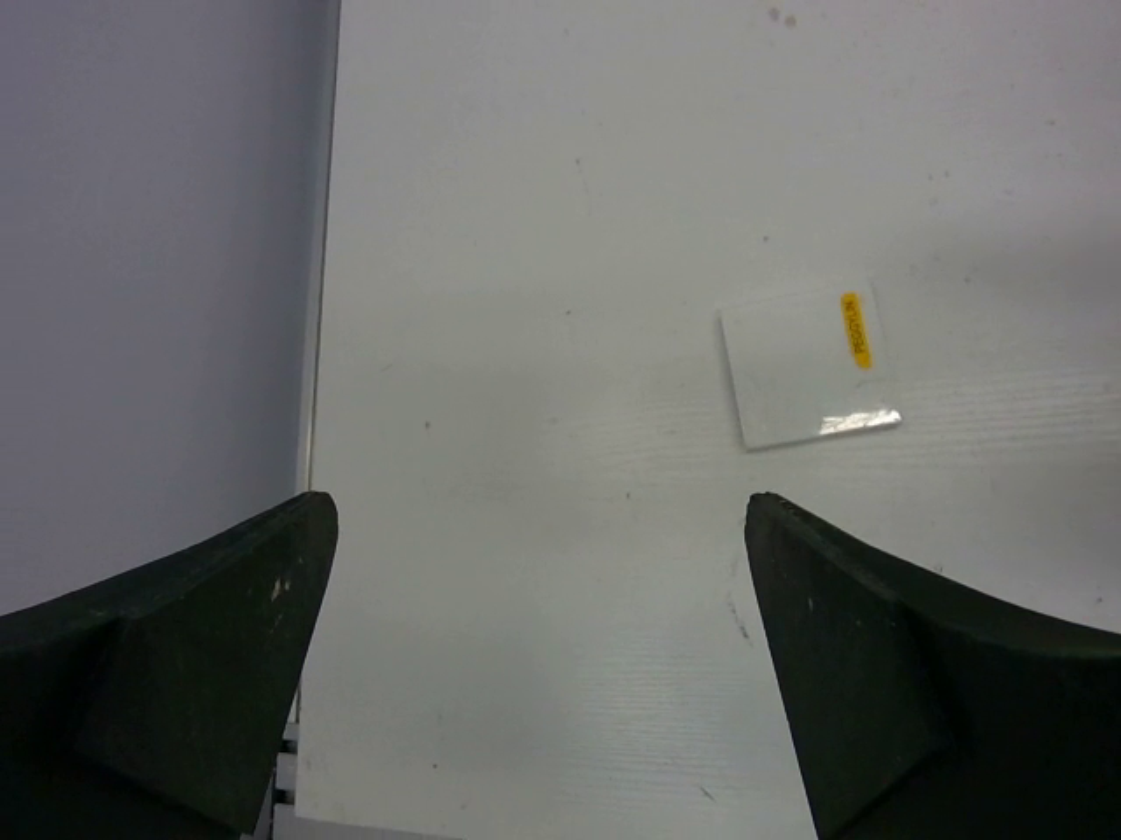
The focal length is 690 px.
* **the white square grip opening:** 7.5 cm
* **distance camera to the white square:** 34.4 cm
